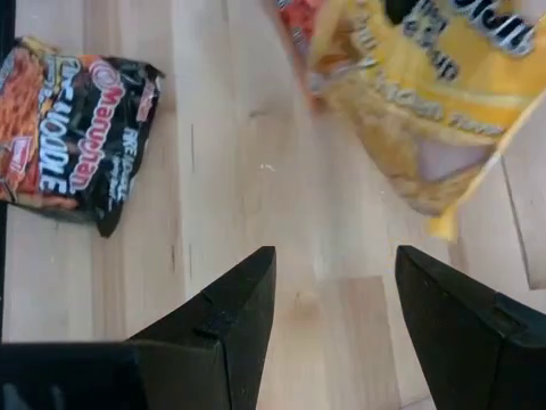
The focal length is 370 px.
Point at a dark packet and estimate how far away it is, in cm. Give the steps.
Position in the image: (63, 131)
Edges: (44, 213), (77, 56)
Span in pixels = √((77 - 44)² + (213 - 56)²) = 160 px
Physical span ≈ 11.0 cm
Distance from the camera = focal length · physical span / span in pixels = 370 · 11.0 / 160 = 25.4 cm
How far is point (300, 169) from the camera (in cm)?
25.8
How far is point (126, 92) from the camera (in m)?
0.256
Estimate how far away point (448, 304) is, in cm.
7.5
